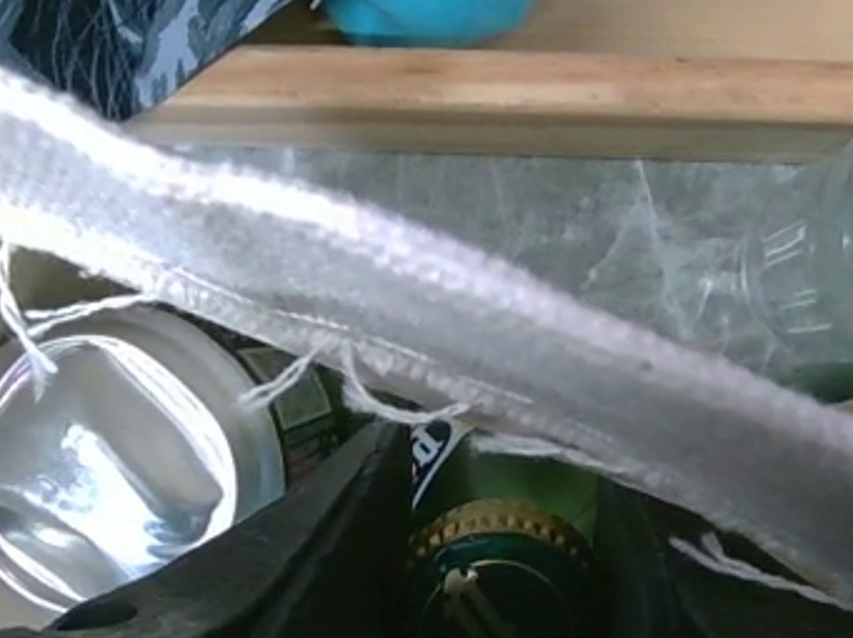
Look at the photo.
In terms of the image's left and right, which way does the can located at [93, 479] go to reach the green bottle located at [499, 624]?

Right

With the can located at [93, 479] as the fixed target, is the green bottle located at [499, 624] moved down or up in the image?

Up

